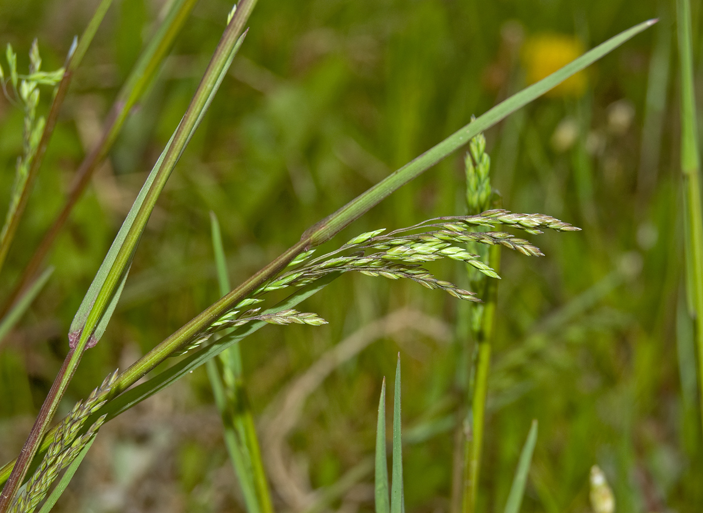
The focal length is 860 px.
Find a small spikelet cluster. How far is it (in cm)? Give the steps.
Location: (392, 260)
Edges: (173, 354), (569, 224)
Size in pixels = √((569 − 173)² + (354 − 224)²) = 417 px
True size ≈ 4.8 cm
Depth = focal length × true size ÷ size in pixels = 860 × 4.8 ÷ 417 = 9.9 cm
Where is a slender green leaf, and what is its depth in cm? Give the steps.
Location: (461, 137)
Edges: (306, 239), (655, 20)
Size in pixels = √((655 − 306)² + (239 − 20)²) = 412 px
True size ≈ 5.0 cm
Depth = focal length × true size ÷ size in pixels = 860 × 5.0 ÷ 412 = 10.4 cm
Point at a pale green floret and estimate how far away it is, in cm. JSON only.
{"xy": [364, 238], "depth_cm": 9.9}
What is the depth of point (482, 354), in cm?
11.5
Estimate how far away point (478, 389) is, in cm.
11.7
